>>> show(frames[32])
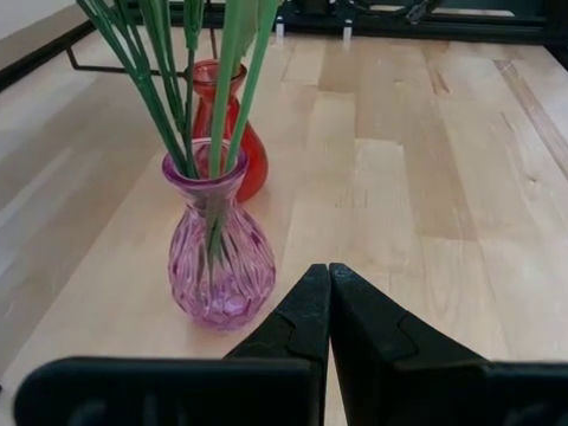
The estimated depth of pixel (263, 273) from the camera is 8 inches.
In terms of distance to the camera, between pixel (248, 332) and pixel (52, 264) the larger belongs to pixel (52, 264).
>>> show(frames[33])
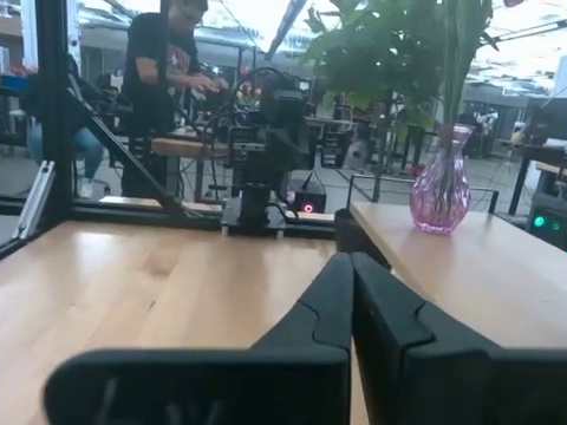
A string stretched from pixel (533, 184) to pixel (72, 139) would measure 161 inches.
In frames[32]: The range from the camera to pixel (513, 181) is 13 inches.
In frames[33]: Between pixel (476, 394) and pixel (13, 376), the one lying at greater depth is pixel (13, 376).
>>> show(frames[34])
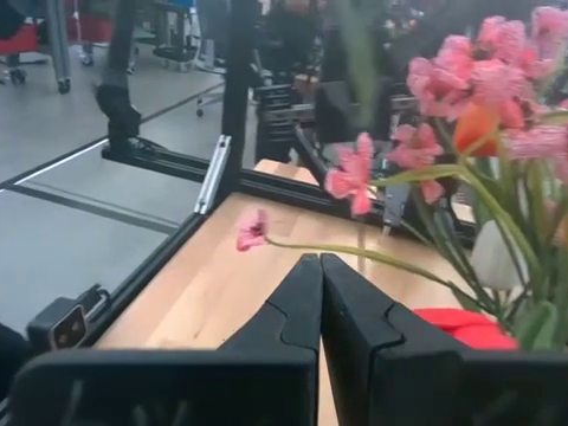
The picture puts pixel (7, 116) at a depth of 113 inches.
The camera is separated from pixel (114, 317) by 17 inches.
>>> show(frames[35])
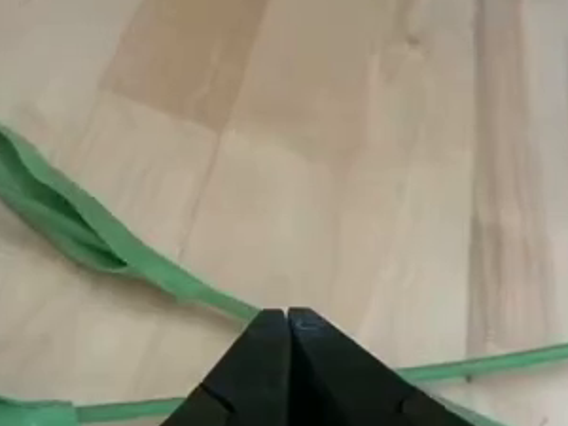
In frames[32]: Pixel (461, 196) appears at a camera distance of 13 inches.
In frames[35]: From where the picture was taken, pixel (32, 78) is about 8 inches away.
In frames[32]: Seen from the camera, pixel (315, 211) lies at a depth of 12 inches.
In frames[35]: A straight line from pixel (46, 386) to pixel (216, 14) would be 6 inches long.
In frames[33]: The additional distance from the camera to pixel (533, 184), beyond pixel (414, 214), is 127 inches.
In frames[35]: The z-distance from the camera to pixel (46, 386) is 6 inches.
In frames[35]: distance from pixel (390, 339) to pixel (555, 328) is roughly 3 inches
